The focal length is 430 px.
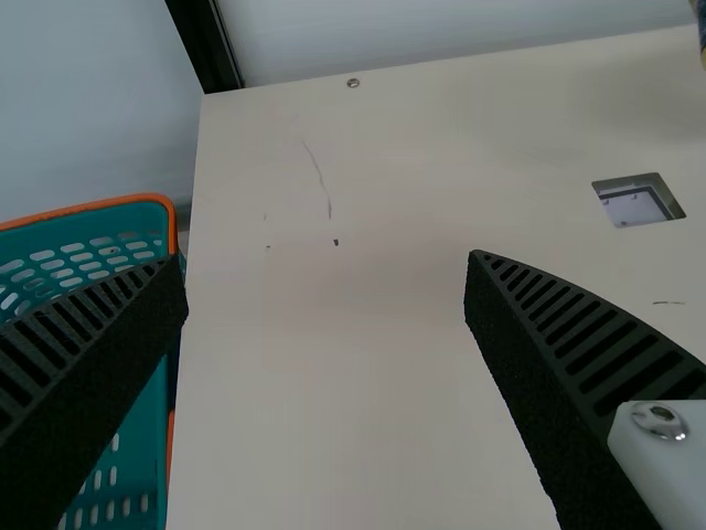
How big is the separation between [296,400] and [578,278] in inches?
9.20

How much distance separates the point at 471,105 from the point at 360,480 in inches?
14.15

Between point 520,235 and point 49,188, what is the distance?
63.3 centimetres

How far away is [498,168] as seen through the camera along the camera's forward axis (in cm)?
39.3

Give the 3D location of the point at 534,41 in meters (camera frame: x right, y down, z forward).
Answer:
(0.220, -0.262, 0.516)

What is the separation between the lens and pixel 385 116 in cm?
43.7

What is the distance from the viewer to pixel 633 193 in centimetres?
37.3

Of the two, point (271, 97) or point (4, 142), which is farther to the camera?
point (4, 142)

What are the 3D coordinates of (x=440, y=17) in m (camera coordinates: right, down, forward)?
(0.098, -0.270, 0.479)

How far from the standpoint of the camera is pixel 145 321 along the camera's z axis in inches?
4.05

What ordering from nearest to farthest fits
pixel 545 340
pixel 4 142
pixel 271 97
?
pixel 545 340
pixel 271 97
pixel 4 142

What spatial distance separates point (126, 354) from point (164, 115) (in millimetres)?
523

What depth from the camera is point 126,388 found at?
0.312ft

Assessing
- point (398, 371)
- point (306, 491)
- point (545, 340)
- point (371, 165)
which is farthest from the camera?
point (371, 165)

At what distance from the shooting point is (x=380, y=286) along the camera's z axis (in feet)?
1.12

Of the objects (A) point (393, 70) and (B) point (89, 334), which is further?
(A) point (393, 70)

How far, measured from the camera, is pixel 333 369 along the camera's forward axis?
31.0 centimetres

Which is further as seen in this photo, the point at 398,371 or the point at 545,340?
the point at 398,371

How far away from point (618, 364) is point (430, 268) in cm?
27.3

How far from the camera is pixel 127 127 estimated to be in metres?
0.55

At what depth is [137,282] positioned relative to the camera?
4.14 inches

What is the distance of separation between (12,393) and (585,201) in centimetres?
40.0

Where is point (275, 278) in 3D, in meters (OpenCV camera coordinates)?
(-0.063, 0.017, 0.351)
